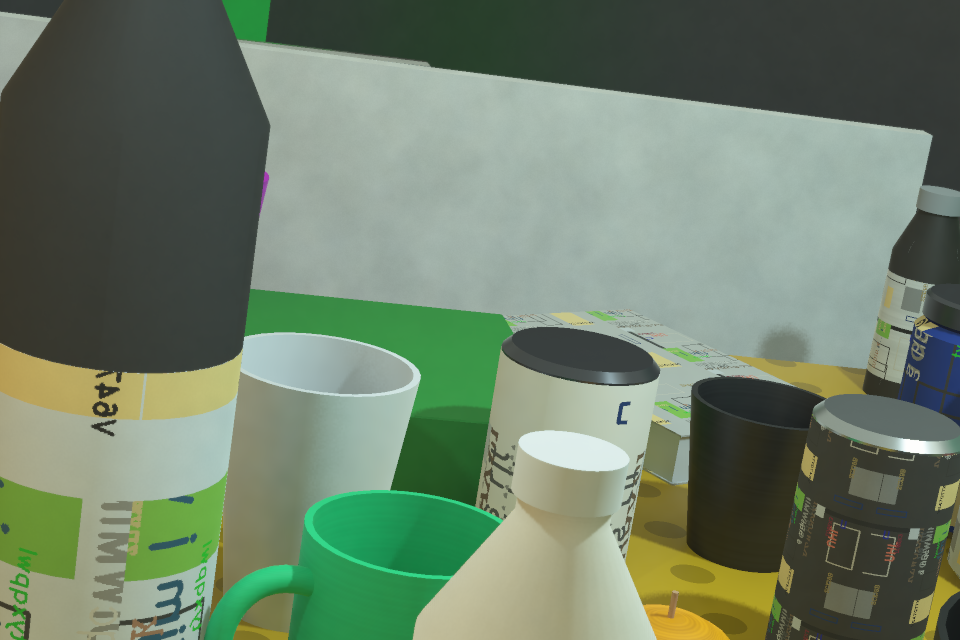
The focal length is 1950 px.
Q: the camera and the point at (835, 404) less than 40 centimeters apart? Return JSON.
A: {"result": false}
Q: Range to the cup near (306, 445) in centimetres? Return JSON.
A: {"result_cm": 78.5}
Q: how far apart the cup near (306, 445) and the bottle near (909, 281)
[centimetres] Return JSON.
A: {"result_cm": 60.1}
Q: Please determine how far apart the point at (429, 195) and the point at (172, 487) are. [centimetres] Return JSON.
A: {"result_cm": 83.6}
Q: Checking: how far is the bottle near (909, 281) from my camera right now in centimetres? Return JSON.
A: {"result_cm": 126.9}
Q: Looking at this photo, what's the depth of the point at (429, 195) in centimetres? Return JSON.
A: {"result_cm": 146.6}
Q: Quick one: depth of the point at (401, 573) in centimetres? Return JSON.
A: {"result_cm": 67.6}
